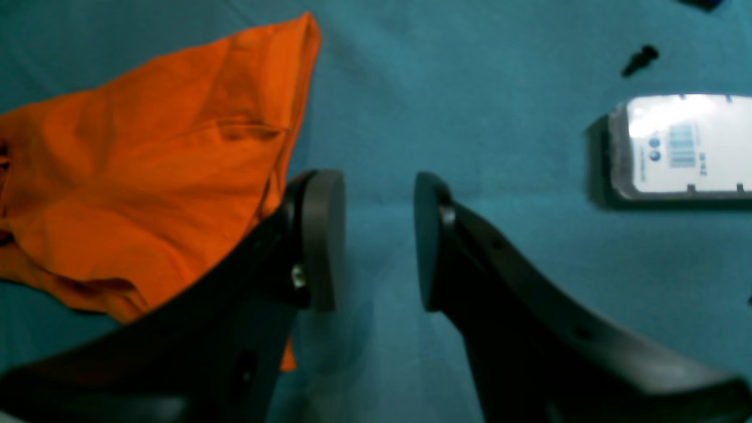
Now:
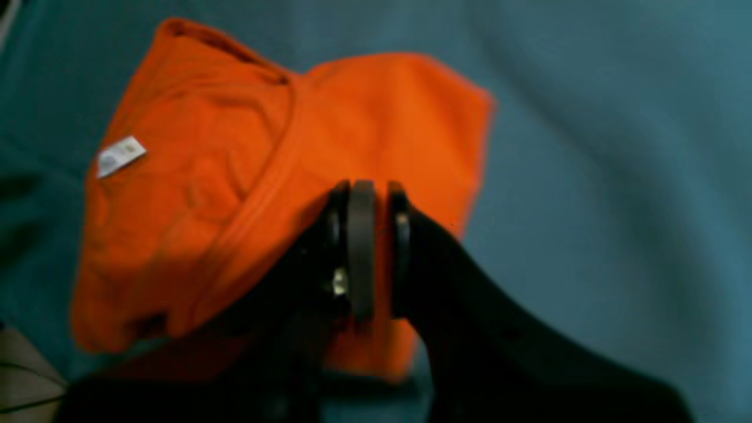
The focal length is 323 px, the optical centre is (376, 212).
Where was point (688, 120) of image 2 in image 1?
[344, 16]
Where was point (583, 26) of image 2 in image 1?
out of view
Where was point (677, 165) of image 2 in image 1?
[345, 47]
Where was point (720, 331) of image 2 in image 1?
[394, 141]
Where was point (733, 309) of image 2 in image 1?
[397, 124]
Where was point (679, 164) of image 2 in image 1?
[346, 46]
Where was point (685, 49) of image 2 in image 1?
out of view
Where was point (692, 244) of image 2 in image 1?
[366, 93]
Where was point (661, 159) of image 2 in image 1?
[336, 46]
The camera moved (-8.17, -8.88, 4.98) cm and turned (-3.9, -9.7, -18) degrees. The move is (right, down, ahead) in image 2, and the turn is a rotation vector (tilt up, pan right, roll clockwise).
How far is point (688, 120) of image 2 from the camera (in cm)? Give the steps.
Match in image 1: (344, 16)
Lens distortion: small
Corrected for the turn = (344, 16) rotated by (3.9, 9.7, 18) degrees = (467, -10)
Shift in x = 467 - 688 = -221 px
Pixels from centre = 467 - 376 = 91 px
Depth = (focal length * move right - pixels from centre * move ahead) / shift = (323 * (-8.17) - 91 * 4.98) / (-221) = (-2638.91 - 453.18) / (-221) = -3092.09 / (-221) = 14.0 cm
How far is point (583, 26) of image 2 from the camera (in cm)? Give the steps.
Match in image 1: out of view, so can't triangulate
Estimated depth ~ 15.4 cm
